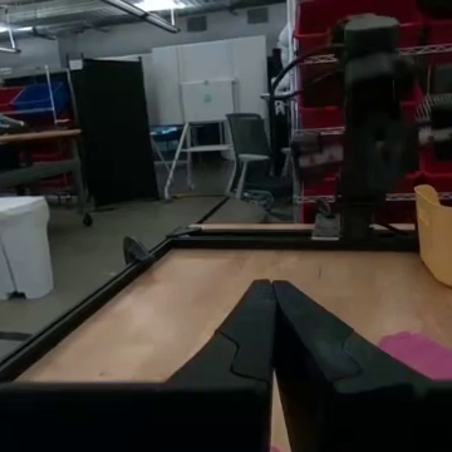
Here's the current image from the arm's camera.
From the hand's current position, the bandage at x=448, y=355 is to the right.
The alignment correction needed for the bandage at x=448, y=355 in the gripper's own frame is 8.3 inches right and 8.3 inches down.
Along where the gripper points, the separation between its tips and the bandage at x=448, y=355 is 10.0 inches.
